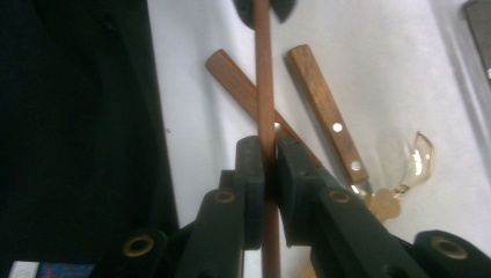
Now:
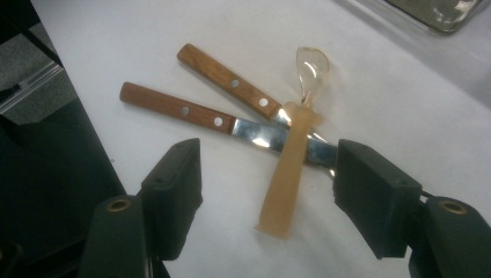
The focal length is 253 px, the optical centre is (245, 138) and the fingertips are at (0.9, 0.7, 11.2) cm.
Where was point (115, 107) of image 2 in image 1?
[189, 67]
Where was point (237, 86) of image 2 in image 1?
[338, 132]
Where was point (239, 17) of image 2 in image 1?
[366, 44]
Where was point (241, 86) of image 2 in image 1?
[342, 134]
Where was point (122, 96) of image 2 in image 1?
[208, 62]
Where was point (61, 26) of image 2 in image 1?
out of view
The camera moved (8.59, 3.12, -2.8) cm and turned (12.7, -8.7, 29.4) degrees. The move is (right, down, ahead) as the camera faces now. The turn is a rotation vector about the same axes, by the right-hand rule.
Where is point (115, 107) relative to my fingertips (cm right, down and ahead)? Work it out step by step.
In image 1: (189, 67)
Lens distortion: small
Without the rotation = (189, 67) rotated by (-12.7, 8.7, -29.4) degrees = (215, 149)
Parallax in x = 215 - 115 = 100 px
Pixels from centre = 215 - 245 = -30 px
Depth = (focal length × move right - pixels from centre × move ahead) / parallax = (253 × 8.59 - (-30) × (-2.8)) / 100 = (2173.27 - 84) / 100 = 2089.27 / 100 = 20.9 cm
Right of the camera ≈ -10.8 cm
Down from the camera ≈ -2.7 cm
From the fingertips = (right, down, depth) - fingertips = (-10.8, -2.7, 20.9) - (0.9, 0.7, 11.2) = (-11.7, -3.4, 9.7) cm
Would closing now pinch that exact spot? no
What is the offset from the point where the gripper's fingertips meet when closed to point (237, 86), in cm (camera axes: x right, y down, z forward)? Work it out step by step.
In image 1: (338, 132)
Lens distortion: small
Without the rotation = (338, 132) rotated by (-12.7, 8.7, -29.4) degrees = (381, 129)
Parallax in x = 381 - 237 = 144 px
Pixels from centre = 381 - 245 = 136 px
Depth = (focal length × move right - pixels from centre × move ahead) / parallax = (253 × 8.59 - 136 × (-2.8)) / 144 = (2173.27 - (-380.8)) / 144 = 2554.07 / 144 = 17.7 cm
Right of the camera = (x - centre x) × depth / focal length = (237 - 245) × 17.7 / 253 = -0.6 cm
Down from the camera = (y - centre y) × depth / focal length = (86 - 138) × 17.7 / 253 = -3.6 cm
From the fingertips = (right, down, depth) - fingertips = (-0.6, -3.6, 17.7) - (0.9, 0.7, 11.2) = (-1.5, -4.3, 6.5) cm
Would closing now pinch that exact spot? no
